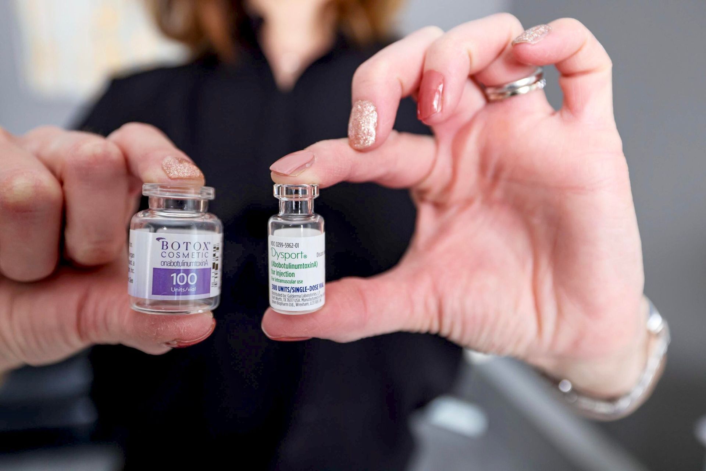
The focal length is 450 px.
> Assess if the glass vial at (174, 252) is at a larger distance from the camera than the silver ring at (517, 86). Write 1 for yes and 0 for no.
0
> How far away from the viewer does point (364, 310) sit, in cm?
13.9 cm
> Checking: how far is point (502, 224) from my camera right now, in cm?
15.8 cm
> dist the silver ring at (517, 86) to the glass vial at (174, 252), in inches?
4.4 in
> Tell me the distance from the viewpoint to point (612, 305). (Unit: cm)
14.9 cm
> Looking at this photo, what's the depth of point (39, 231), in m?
0.120 m
